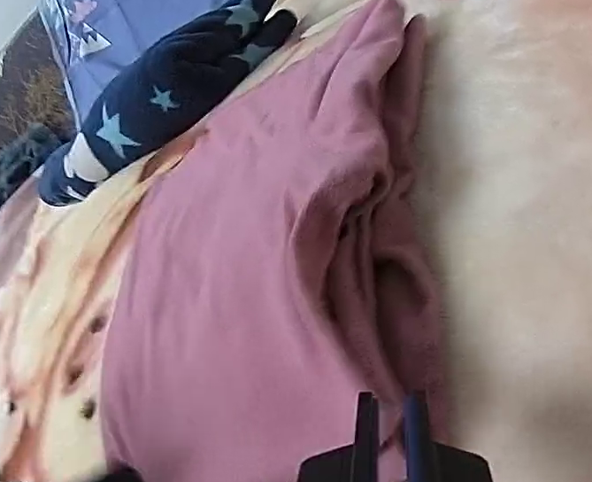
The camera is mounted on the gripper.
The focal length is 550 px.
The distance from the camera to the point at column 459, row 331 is 0.16 m.
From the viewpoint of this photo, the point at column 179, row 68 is 0.46 m away.
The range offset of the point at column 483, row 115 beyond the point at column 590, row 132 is 0.05 m.
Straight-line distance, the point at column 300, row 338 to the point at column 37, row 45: 1.45 m.
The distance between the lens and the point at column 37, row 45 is 1.30 m.
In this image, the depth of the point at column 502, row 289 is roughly 0.16 m.
